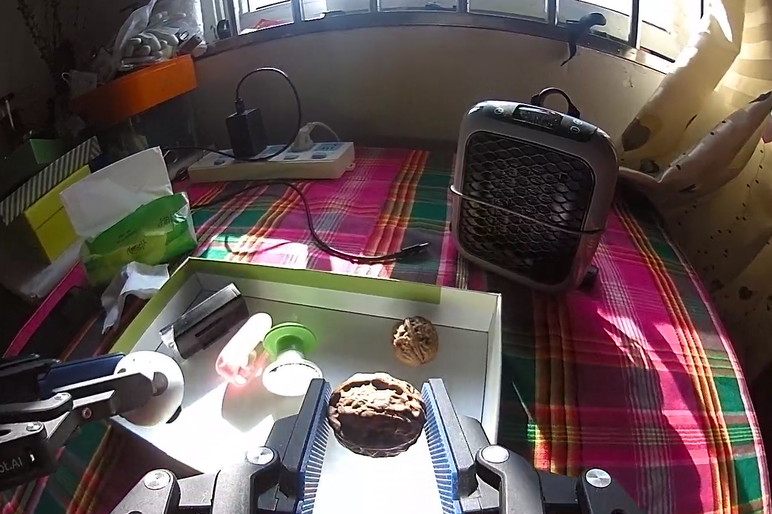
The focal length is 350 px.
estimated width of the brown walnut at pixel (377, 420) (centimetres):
3.2
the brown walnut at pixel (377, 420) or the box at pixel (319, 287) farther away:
box
